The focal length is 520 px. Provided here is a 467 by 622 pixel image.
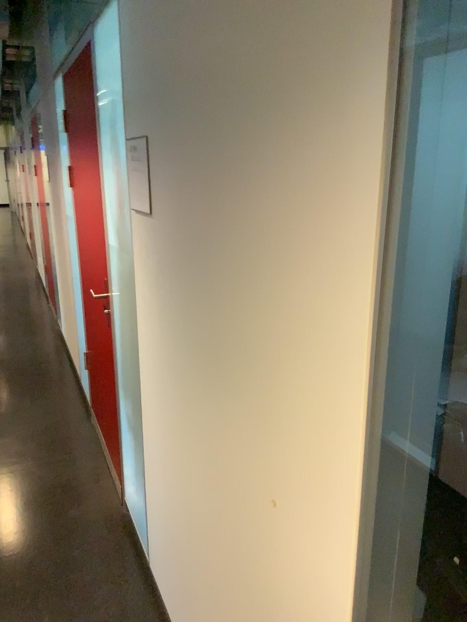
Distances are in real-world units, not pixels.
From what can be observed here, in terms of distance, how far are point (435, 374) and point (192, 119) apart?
29.0 inches

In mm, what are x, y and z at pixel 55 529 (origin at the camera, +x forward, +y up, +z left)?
(2371, -1038, 812)

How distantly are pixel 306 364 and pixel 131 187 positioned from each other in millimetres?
1143

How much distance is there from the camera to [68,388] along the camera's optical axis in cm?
387

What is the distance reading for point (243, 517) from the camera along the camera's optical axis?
1.06 metres

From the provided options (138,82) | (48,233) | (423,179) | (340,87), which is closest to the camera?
(423,179)

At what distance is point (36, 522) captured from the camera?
2.42 meters

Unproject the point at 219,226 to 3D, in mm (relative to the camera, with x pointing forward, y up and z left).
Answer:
(1008, 153, 27)

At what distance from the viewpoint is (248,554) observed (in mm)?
1059

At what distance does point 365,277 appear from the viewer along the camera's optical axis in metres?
0.60

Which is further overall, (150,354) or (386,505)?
(150,354)

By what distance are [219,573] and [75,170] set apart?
6.72 ft

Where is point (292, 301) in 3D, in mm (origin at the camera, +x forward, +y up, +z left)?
(775, 4, -89)

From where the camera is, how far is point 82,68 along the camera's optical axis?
94.5 inches

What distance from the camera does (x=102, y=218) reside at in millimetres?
2389

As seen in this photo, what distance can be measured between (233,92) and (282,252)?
31cm

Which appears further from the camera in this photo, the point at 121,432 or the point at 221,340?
the point at 121,432

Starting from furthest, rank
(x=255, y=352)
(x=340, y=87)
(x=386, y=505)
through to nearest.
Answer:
(x=255, y=352) > (x=386, y=505) > (x=340, y=87)

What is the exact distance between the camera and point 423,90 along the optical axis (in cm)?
53

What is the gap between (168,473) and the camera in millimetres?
1665

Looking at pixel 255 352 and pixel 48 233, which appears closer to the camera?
pixel 255 352

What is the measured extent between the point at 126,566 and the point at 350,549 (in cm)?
175

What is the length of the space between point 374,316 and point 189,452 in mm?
925
